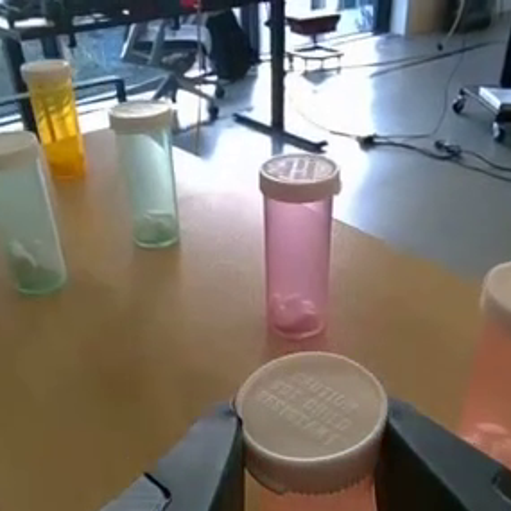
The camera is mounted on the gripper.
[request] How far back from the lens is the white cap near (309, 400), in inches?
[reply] Approximately 3.8 in
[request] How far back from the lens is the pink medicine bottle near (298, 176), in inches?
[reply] Approximately 7.2 in
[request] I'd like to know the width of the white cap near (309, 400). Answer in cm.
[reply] Approximately 2.3 cm
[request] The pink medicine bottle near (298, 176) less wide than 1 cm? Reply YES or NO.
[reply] NO
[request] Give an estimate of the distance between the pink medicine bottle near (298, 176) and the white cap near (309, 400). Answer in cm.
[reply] Approximately 10.3 cm
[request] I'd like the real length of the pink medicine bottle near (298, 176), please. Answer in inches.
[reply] Approximately 2.6 in
